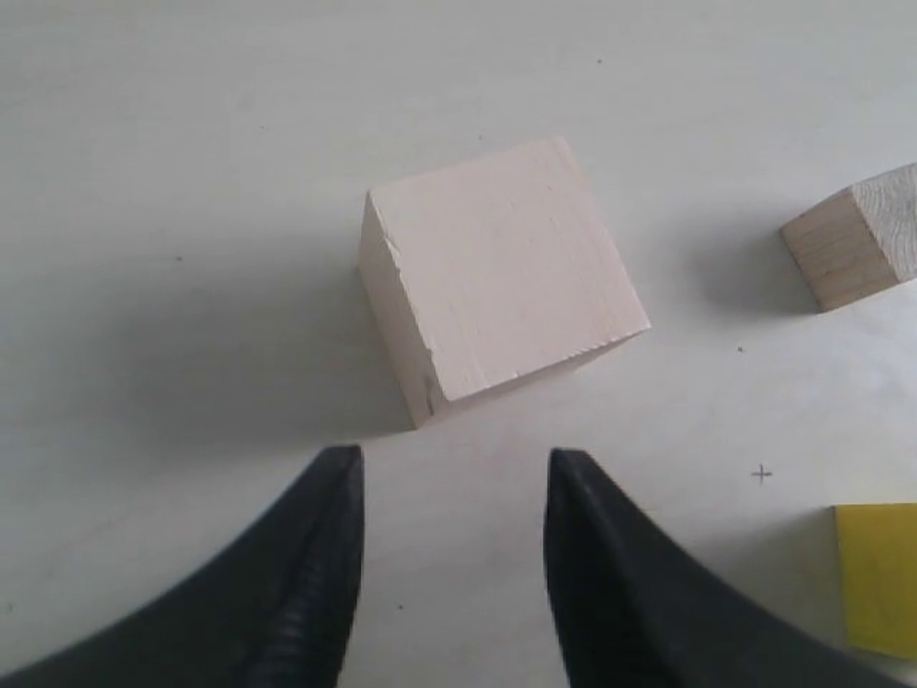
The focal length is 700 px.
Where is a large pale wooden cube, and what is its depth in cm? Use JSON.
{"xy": [497, 280], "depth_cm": 24.3}
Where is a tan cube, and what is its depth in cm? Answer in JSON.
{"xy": [858, 240], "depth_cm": 32.1}
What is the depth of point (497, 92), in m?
0.358
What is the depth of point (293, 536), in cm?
8.5
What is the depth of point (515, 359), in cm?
23.6
